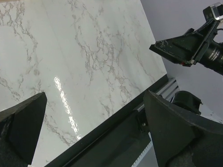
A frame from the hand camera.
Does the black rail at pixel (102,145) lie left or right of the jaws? Right
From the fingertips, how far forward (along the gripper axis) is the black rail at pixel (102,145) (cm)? Approximately 5.3 centimeters
